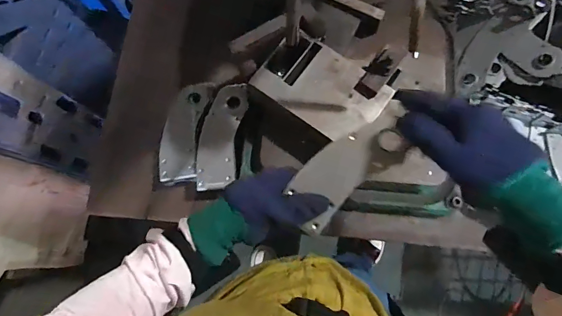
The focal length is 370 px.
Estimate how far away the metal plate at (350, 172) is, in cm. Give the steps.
Opposite edges: (289, 194), (396, 100)
Actual size: about 16.2 cm
Apparent size = sqrt((396 - 289)^2 + (194 - 100)^2) = 142 px
Depth = focal length * actual size / apparent size = 370 * 16.2 / 142 = 42.2 cm
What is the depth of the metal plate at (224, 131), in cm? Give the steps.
Opposite edges: (229, 85), (212, 190)
Actual size: about 17.7 cm
Apparent size = sqrt((229 - 212)^2 + (190 - 85)^2) = 106 px
Depth = focal length * actual size / apparent size = 370 * 17.7 / 106 = 61.8 cm
